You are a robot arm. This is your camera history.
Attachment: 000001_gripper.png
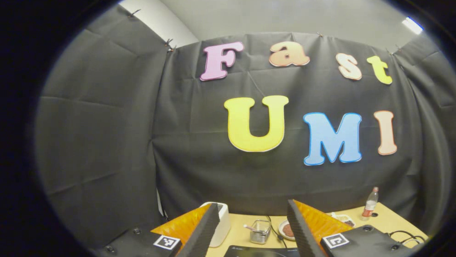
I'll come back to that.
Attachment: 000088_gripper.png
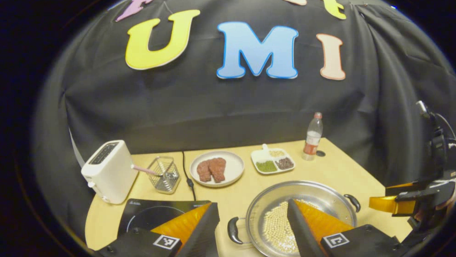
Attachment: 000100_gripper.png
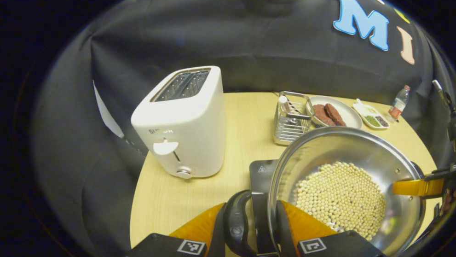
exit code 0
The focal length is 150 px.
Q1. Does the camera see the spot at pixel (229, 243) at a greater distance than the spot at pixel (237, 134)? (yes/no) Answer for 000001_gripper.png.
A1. No

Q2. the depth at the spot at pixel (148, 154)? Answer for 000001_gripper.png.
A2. Estimated at 917 mm.

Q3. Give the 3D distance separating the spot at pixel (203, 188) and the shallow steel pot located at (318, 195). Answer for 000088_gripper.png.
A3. It comes to 384 mm.

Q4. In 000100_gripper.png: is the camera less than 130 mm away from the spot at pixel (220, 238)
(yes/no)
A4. Yes

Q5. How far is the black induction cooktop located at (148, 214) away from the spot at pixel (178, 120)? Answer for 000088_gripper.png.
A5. Estimated: 461 mm.

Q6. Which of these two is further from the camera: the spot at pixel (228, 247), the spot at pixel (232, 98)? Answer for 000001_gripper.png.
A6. The spot at pixel (232, 98) is more distant.

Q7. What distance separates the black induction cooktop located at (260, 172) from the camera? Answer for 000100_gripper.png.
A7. It's about 236 mm away.

